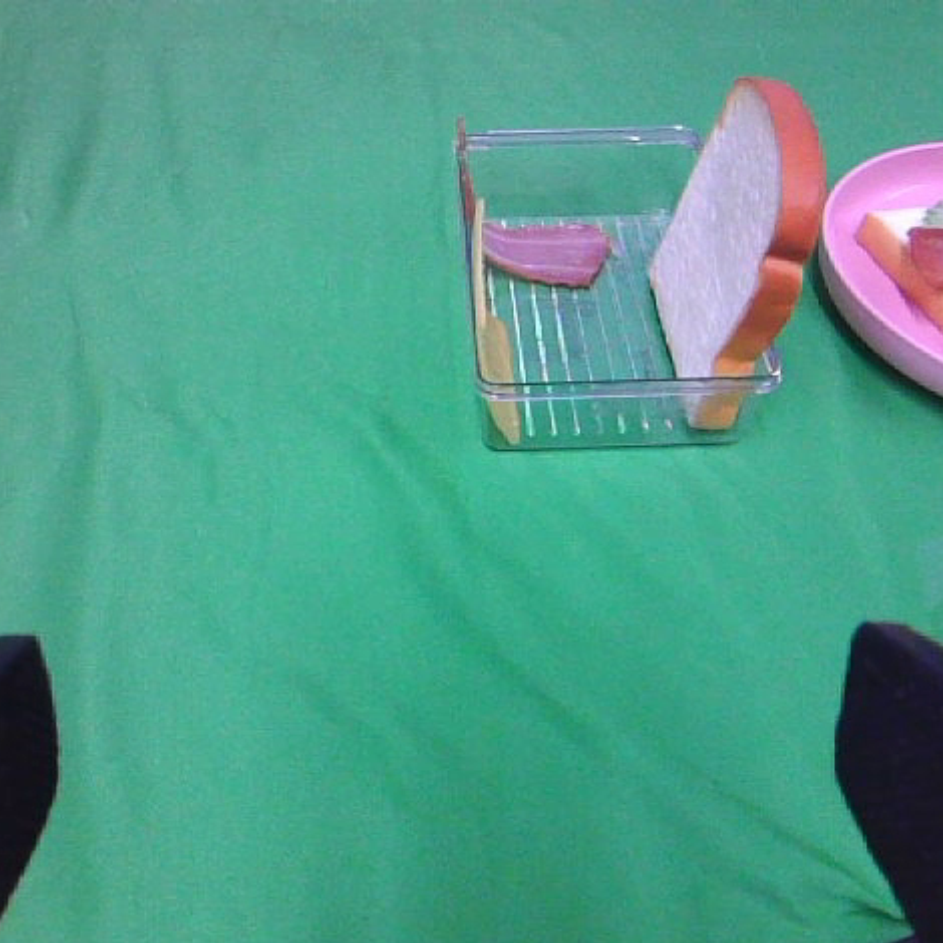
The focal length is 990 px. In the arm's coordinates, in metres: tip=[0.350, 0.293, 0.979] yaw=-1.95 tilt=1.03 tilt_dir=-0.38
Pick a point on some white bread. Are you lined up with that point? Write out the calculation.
White bread: pixel (737, 245)
Spot straight below the gripper: below the picture
Error right in the picture ≈ 0.128 m
Error up in the picture ≈ 0.274 m
Picture right, in the arm's axes = (cos(yaw), sin(yaw)) = (cos(-1.95), sin(-1.95)) = (-0.370, -0.929)
Picture up, in the arm's axes = (-sin(yaw), cos(yaw)) = (0.929, -0.370)
Move = error right × picture right + error up × picture up = 0.128 × (-0.370, -0.929) + 0.274 × (0.929, -0.370) = (0.207, -0.220) m
Goal = tip + move = (0.350, 0.293) + (0.207, -0.220) = (0.557, 0.073) m
Length of the move = √(0.207² + (-0.220)²) = 0.302 m
Lined up (within 0.02 m)? 0.302 ≥ 0.02, so no
